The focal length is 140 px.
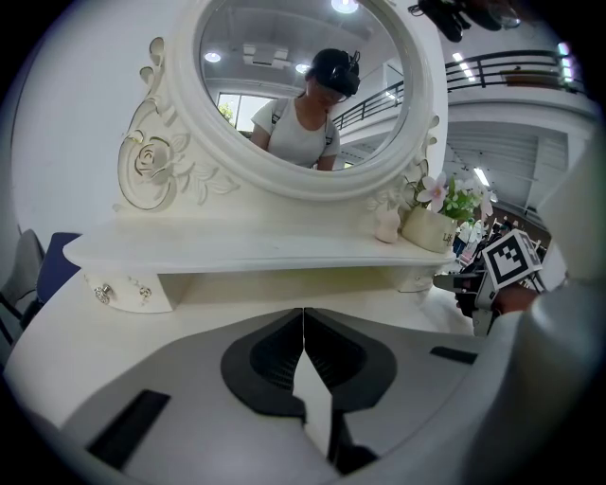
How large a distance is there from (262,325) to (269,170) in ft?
0.61

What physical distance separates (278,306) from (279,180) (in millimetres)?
182

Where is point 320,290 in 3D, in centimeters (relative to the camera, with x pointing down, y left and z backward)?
(8.7, -3.3, -23.5)

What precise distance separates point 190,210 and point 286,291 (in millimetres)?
201

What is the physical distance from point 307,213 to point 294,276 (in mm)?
114

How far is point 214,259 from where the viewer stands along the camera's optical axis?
0.405 ft

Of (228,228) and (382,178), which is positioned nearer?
(228,228)

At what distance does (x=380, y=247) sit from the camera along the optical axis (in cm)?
20.9

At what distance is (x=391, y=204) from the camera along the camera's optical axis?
0.917 feet

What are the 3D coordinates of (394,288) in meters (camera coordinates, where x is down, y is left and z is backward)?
(0.102, -0.192, -0.257)

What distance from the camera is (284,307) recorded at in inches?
7.65

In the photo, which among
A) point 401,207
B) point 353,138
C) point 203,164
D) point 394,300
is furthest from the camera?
point 353,138

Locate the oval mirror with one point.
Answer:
[304,85]

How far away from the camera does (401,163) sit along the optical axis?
0.23 metres

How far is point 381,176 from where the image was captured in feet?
0.77

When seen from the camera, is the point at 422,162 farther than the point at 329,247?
Yes

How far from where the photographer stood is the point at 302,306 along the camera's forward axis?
201 mm

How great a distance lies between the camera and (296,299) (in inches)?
8.28
